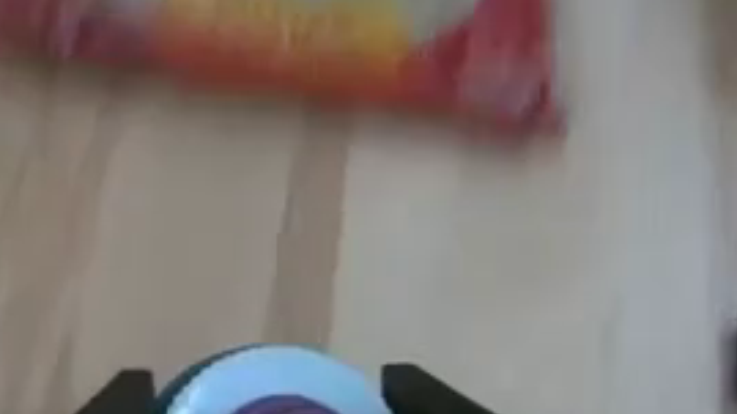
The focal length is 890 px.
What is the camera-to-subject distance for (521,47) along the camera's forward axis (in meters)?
0.26

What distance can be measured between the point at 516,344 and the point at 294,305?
0.199ft

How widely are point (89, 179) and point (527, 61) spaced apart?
12.4cm

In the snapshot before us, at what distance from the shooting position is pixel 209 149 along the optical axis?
22.7 cm

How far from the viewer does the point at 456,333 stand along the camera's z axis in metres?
0.23

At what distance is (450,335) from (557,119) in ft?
0.25

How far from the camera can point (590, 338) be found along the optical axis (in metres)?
0.25

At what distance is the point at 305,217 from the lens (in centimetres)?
23.0

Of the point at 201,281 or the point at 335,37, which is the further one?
the point at 335,37

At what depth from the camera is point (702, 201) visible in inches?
11.13

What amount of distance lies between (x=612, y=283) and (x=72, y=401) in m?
0.15

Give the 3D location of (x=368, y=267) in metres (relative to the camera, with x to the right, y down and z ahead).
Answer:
(-0.001, 0.016, 0.232)

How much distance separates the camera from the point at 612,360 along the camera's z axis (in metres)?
0.25

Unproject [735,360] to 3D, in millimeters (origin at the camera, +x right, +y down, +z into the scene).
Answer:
(99, 43, 266)

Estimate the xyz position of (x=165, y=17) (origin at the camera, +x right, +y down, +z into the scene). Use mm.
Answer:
(-50, -47, 216)

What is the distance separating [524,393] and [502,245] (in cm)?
4.0

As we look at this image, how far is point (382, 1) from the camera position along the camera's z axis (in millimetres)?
246

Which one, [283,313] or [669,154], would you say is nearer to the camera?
[283,313]

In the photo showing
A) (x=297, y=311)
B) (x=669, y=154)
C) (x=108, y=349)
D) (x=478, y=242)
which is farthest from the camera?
(x=669, y=154)

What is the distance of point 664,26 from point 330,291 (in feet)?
0.49

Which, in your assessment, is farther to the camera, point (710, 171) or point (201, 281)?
point (710, 171)

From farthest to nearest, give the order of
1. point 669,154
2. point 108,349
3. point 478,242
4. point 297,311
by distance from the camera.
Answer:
point 669,154
point 478,242
point 297,311
point 108,349

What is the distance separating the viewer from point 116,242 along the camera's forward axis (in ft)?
0.68
